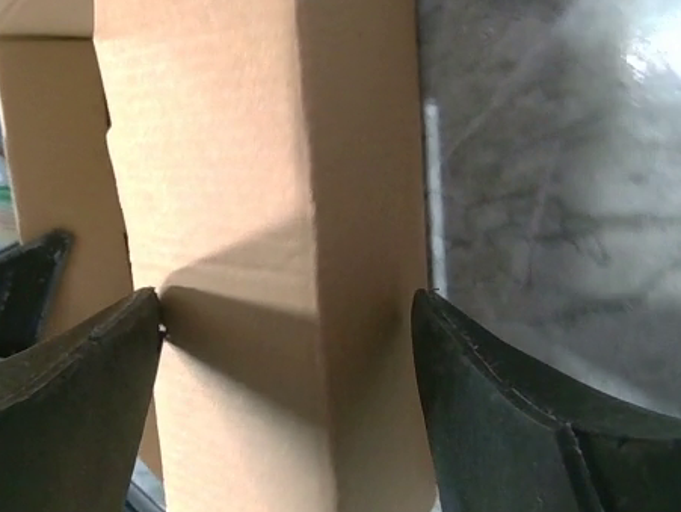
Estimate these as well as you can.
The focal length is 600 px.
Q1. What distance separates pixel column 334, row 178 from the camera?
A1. 12.5 centimetres

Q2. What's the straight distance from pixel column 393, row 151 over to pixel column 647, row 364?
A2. 7.5 centimetres

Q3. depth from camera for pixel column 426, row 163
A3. 17.2 centimetres

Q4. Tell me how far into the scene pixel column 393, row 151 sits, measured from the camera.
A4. 14.9 centimetres

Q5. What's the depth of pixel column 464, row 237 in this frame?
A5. 16.8 centimetres

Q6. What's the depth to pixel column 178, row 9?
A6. 12.4 centimetres

